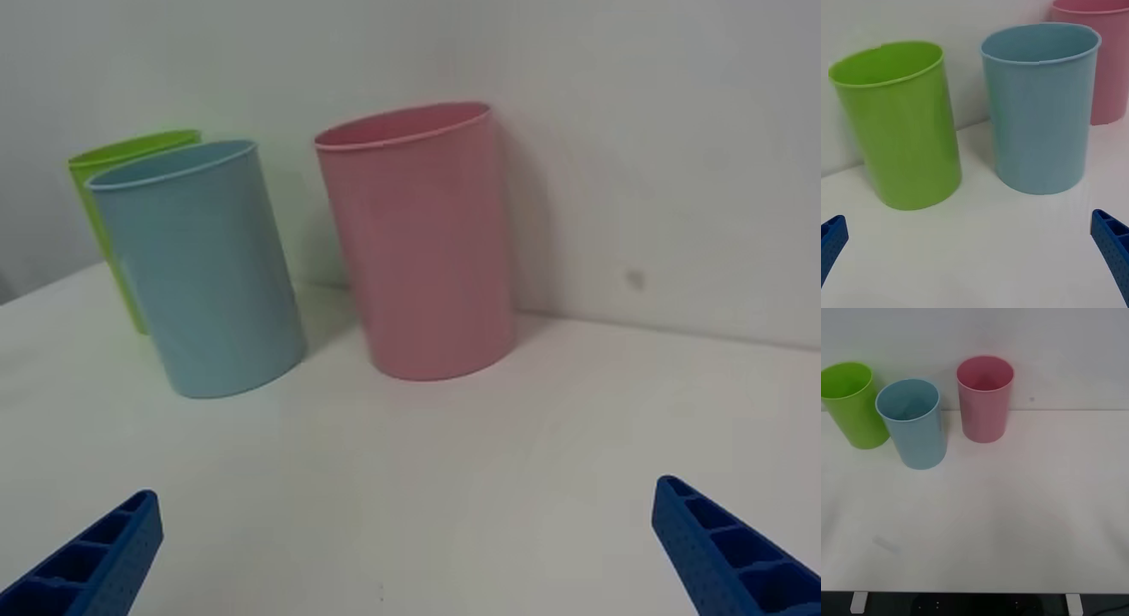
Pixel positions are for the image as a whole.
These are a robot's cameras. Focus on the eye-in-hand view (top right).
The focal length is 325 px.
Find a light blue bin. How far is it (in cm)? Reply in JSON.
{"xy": [1040, 110], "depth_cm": 42.2}
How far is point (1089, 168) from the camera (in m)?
0.543
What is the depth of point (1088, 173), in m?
0.534
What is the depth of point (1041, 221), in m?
0.464
